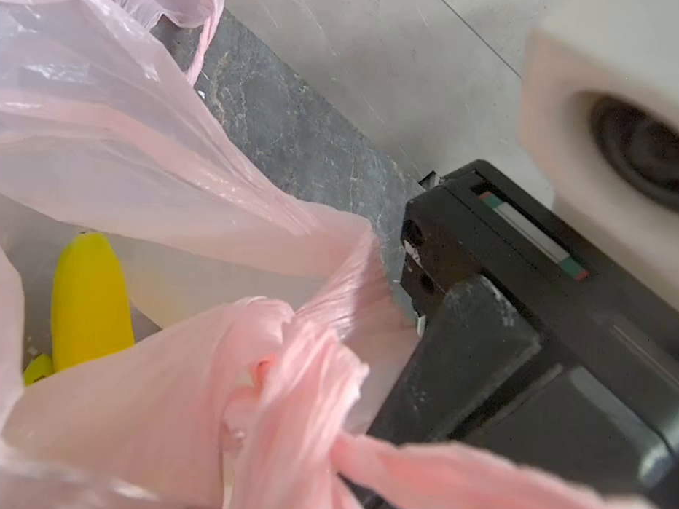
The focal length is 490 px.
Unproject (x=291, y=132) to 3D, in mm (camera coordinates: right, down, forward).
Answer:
(-60, -138, 572)

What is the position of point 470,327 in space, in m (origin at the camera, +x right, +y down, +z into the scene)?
(0.026, 0.013, 0.108)

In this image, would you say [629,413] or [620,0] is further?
[629,413]

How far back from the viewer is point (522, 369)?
10.7 centimetres

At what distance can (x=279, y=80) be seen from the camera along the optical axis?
0.61 meters

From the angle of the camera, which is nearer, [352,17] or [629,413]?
[629,413]

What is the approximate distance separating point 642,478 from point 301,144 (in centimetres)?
51.7

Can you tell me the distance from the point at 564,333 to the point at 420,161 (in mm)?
684

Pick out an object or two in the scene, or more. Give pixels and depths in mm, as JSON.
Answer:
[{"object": "banana", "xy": [89, 296], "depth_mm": 209}]

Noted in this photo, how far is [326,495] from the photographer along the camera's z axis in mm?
78

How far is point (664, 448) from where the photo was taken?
0.10m

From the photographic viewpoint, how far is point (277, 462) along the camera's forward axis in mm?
81

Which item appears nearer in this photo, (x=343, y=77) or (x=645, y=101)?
(x=645, y=101)

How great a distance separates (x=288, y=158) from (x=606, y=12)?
0.50m

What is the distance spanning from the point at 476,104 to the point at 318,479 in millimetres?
687

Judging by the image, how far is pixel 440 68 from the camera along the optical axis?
26.67 inches

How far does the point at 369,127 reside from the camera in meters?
0.75

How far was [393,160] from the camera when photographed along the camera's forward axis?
703 millimetres
